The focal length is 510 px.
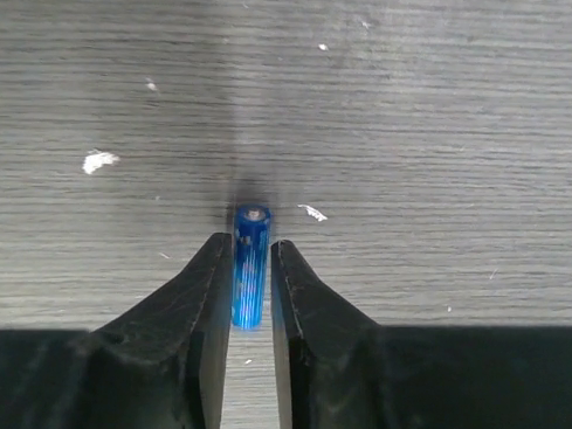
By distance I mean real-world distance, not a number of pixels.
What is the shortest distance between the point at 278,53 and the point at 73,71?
0.170 ft

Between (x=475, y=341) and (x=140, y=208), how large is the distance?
126 millimetres

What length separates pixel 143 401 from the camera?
0.162ft

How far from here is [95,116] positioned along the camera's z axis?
0.425 ft

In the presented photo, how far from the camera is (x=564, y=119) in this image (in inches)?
5.89

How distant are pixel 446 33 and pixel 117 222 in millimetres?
106

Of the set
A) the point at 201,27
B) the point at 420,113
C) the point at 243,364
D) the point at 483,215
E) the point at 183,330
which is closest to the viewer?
the point at 183,330

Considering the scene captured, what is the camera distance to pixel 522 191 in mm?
163

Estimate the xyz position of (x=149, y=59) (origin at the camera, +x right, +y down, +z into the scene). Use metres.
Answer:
(-0.034, -0.039, 0.123)

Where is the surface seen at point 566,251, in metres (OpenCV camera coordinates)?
(0.098, 0.013, 0.181)

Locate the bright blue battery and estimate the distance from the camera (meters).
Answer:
[250, 227], 0.147 meters

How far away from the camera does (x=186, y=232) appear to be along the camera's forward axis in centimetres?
15.5

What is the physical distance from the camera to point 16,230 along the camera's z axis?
0.146 m

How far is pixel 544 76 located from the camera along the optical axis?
0.141 m

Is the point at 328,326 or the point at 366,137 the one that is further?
the point at 366,137

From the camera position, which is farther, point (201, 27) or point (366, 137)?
point (366, 137)

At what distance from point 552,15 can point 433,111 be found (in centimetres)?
3.7

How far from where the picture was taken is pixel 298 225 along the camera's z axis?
159mm
